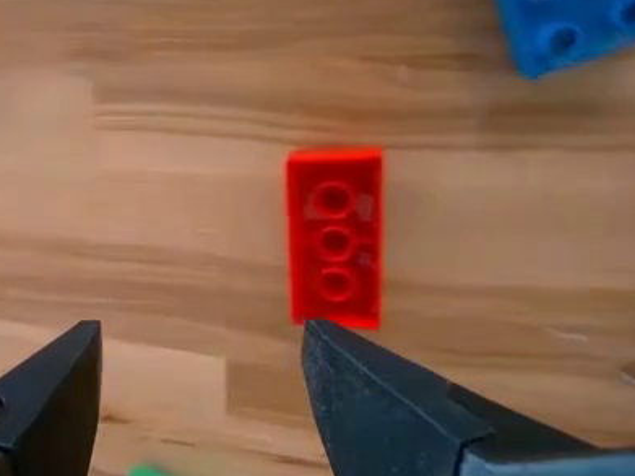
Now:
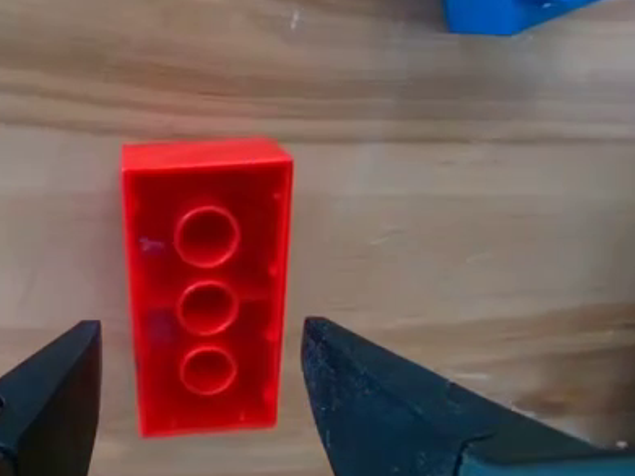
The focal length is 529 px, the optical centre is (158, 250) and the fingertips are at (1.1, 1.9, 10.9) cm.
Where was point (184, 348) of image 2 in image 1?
[319, 269]
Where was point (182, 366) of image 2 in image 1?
[318, 280]
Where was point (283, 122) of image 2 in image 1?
[403, 137]
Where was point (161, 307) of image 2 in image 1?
[305, 244]
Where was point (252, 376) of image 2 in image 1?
[364, 292]
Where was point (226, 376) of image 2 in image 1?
[347, 289]
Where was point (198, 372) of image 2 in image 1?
[329, 285]
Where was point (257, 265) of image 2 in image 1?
[366, 222]
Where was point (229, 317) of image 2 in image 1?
[348, 252]
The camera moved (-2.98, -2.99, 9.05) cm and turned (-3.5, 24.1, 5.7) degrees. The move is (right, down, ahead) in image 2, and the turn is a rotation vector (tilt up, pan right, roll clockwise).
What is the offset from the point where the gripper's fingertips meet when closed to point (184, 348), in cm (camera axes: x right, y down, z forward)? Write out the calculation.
Same point in image 1: (319, 269)
Lens distortion: small
Corrected for the turn = (319, 269) rotated by (3.5, -24.1, -5.7) degrees = (91, 232)
Disparity in y = 232 - 348 = -116 px
Pixels from centre = 232 - 250 = -18 px
Depth = (focal length × move down - pixels from centre × move ahead) / disparity = (529 × (-2.99) - (-18) × 9.05) / (-116) = (-1581.71 - (-162.9)) / (-116) = -1418.81 / (-116) = 12.2 cm
Right of the camera = (x - centre x) × depth / focal length = (184 - 158) × 12.2 / 529 = 0.6 cm
Down from the camera = (y - centre y) × depth / focal length = (348 - 250) × 12.2 / 529 = 2.3 cm
Offset = (right, down, depth) - fingertips = (0.6, 2.3, 12.2) - (1.1, 1.9, 10.9) = (-0.5, 0.4, 1.3) cm
Between the fingers? maybe
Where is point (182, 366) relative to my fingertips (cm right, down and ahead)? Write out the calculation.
Same point in image 1: (318, 280)
Lens distortion: small
Corrected for the turn = (318, 280) rotated by (3.5, -24.1, -5.7) degrees = (91, 242)
Disparity in y = 242 - 366 = -124 px
Pixels from centre = 242 - 250 = -8 px
Depth = (focal length × move down - pixels from centre × move ahead) / disparity = (529 × (-2.99) - (-8) × 9.05) / (-124) = (-1581.71 - (-72.4)) / (-124) = -1509.31 / (-124) = 12.2 cm
Right of the camera = (x - centre x) × depth / focal length = (182 - 158) × 12.2 / 529 = 0.6 cm
Down from the camera = (y - centre y) × depth / focal length = (366 - 250) × 12.2 / 529 = 2.7 cm
Offset = (right, down, depth) - fingertips = (0.6, 2.7, 12.2) - (1.1, 1.9, 10.9) = (-0.5, 0.8, 1.3) cm
Between the fingers? maybe
